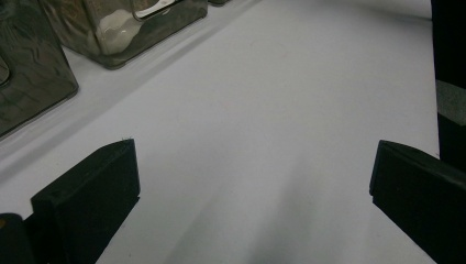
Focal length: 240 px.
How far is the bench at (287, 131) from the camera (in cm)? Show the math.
Actual size ≈ 31.5 cm
Edges: (17, 131), (436, 131)
Apparent size = 436 - 17 = 419 px
Depth = focal length × actual size / apparent size = 240 × 31.5 / 419 = 18.0 cm
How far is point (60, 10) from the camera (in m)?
0.182
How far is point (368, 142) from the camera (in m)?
0.182
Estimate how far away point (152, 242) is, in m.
0.121
